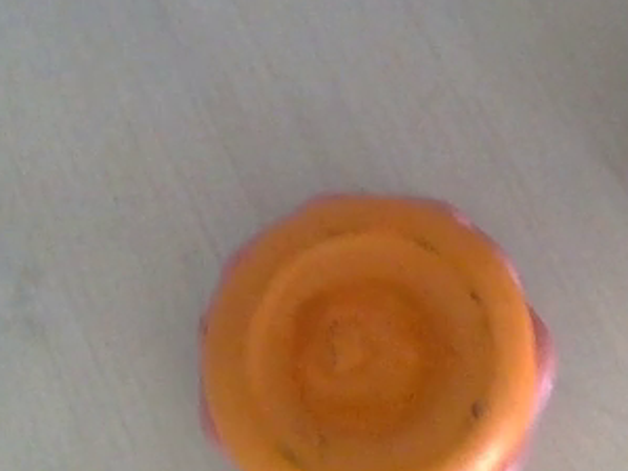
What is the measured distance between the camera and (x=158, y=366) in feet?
0.521

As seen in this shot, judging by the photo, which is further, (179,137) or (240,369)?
(179,137)

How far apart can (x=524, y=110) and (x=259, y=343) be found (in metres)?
0.070

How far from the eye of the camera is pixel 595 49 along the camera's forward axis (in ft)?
0.538

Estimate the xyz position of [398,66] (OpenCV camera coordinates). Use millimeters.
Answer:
(17, -34, 168)

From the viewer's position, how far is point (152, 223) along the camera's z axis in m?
0.166

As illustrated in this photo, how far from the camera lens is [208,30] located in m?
0.174

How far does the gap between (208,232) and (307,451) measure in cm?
5.0

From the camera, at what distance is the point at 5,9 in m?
0.181

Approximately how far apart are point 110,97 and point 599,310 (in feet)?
0.348

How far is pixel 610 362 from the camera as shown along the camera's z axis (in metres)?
0.150

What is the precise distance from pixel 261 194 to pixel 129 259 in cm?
2.9

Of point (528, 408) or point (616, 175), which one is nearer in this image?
point (528, 408)

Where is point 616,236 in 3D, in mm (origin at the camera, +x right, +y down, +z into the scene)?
(58, 0, 155)

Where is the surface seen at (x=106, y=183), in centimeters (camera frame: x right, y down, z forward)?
(-4.1, -1.0, 16.9)

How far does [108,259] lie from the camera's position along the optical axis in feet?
0.541

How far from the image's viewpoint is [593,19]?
166 mm

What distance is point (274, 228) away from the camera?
5.82 inches

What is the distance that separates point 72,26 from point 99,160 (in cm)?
3.1

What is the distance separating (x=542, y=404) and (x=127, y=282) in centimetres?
8.3

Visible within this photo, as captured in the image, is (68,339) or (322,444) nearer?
(322,444)
